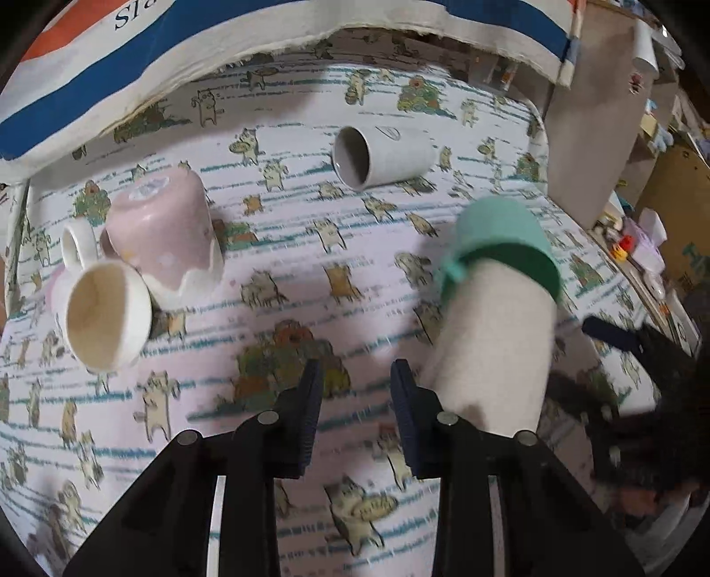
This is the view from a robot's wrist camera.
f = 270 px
more distant of the surface at x=302, y=479 / the surface at x=546, y=218: The surface at x=546, y=218.
farther from lens, the surface at x=394, y=204 or the surface at x=461, y=357: The surface at x=394, y=204.
farther from viewpoint the surface at x=197, y=381 vs the surface at x=316, y=159: The surface at x=316, y=159.
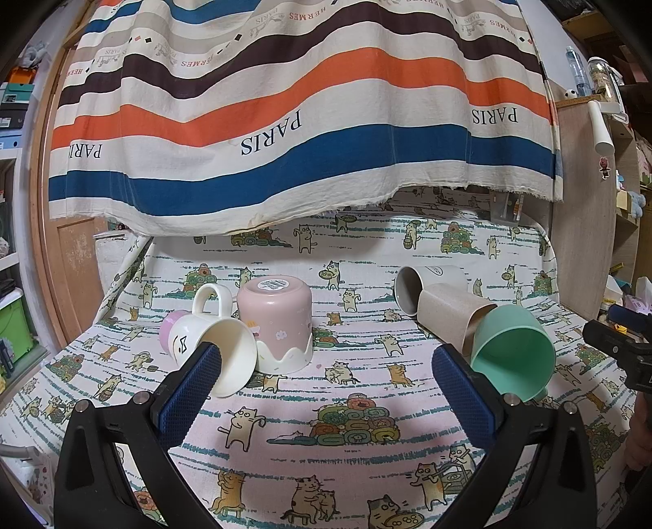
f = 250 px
more distant of the surface at x=218, y=263 / the surface at x=347, y=358: The surface at x=218, y=263.
farther from lens, the surface at x=452, y=418 or the surface at x=456, y=104: The surface at x=456, y=104.
farther from viewpoint the surface at x=228, y=398 vs the surface at x=145, y=289: The surface at x=145, y=289.
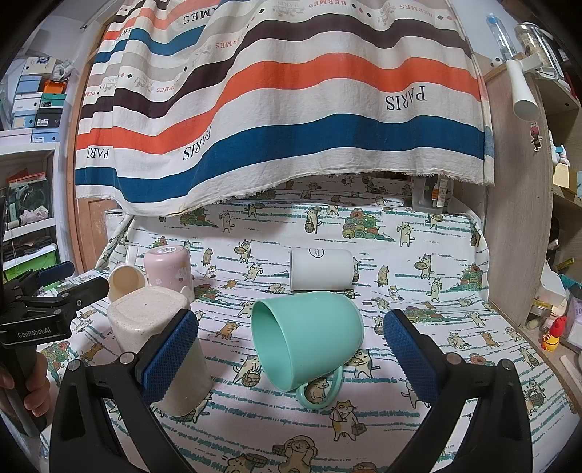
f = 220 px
more distant of the surface at x=401, y=372 / the surface at x=475, y=195: The surface at x=475, y=195.
